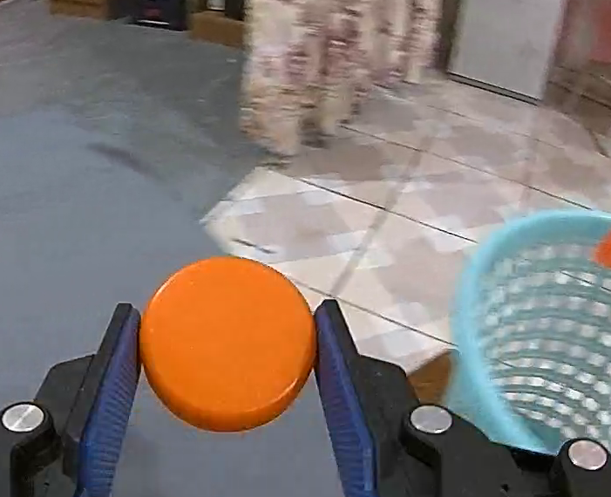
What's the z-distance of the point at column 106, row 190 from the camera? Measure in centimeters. 33.7 centimeters
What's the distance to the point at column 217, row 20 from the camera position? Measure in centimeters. 185.5 centimeters
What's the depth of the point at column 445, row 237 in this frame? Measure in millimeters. 1138 millimeters
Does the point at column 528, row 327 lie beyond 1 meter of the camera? no
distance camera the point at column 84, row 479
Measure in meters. 0.067 meters
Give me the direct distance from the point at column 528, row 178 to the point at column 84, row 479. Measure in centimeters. 145.5 centimeters
